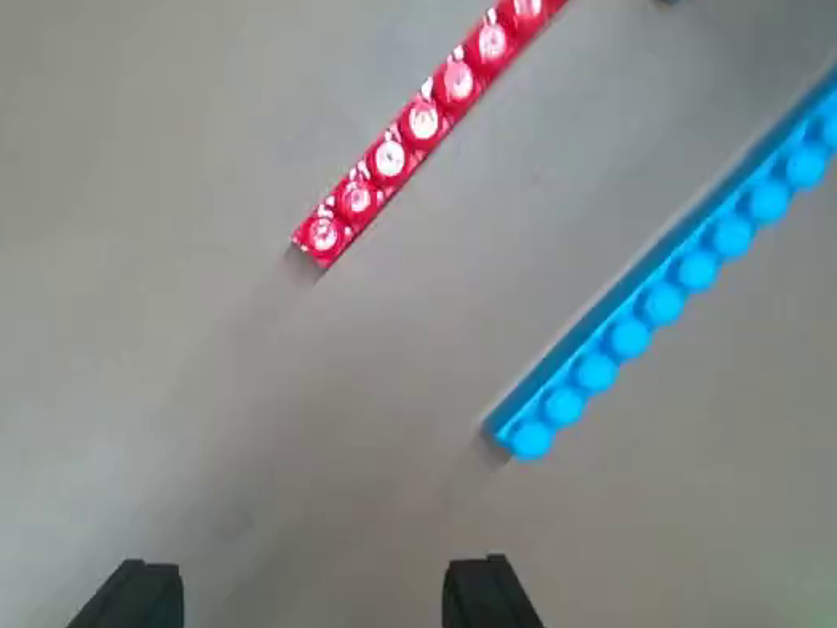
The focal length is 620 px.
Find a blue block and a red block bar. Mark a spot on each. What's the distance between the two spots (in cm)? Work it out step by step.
Blue block: pixel (786, 163), depth ≈ 40.9 cm
Red block bar: pixel (523, 11), depth ≈ 38.8 cm
Offset in the image plane ≈ 20.2 cm
Depth offset = 40.9 - 38.8 = 2.1 cm
Distance = √(offset in the image plane² + depth offset²) = √(20.2² + 2.1²) = 20.3 cm
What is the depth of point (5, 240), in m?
0.428
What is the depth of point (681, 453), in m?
0.483
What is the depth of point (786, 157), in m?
0.409
